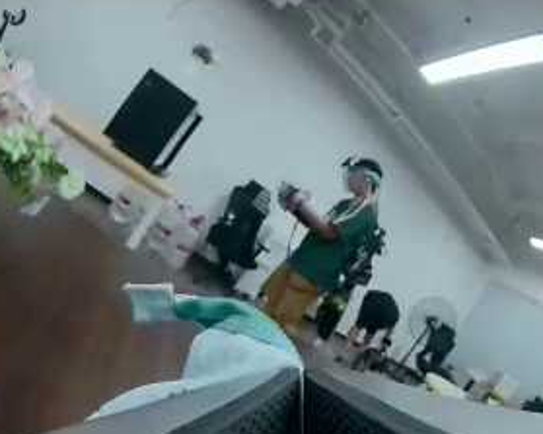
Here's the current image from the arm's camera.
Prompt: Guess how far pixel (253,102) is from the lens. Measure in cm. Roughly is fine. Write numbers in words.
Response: Three hundred twenty centimetres

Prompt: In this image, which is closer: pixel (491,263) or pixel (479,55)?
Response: Pixel (479,55)

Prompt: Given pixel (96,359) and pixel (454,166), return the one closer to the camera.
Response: Pixel (96,359)

